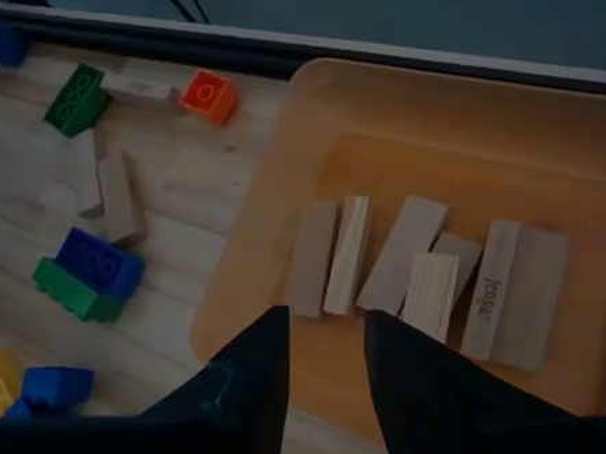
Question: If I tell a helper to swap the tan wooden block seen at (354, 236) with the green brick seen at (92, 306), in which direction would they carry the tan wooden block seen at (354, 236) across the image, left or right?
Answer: left

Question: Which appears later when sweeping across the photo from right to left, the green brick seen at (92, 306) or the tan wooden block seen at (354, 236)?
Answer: the green brick

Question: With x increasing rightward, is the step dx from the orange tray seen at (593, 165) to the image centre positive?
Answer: no

